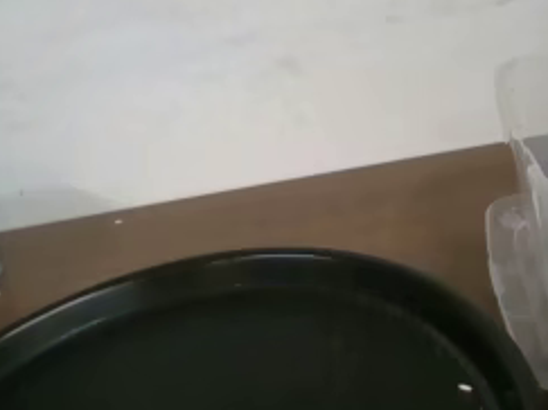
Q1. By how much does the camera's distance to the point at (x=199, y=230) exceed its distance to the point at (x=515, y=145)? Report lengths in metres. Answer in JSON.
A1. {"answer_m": 0.244}

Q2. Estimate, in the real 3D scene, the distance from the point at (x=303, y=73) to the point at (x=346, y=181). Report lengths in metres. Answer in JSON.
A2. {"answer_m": 0.093}

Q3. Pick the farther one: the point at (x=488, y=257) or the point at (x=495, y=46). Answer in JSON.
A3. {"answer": "point at (x=495, y=46)"}

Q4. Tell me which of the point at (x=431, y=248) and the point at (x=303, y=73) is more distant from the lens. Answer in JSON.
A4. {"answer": "point at (x=303, y=73)"}

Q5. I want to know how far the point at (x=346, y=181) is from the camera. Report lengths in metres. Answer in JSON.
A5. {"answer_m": 0.603}

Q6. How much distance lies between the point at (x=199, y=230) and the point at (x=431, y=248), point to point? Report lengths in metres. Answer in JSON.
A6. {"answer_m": 0.195}

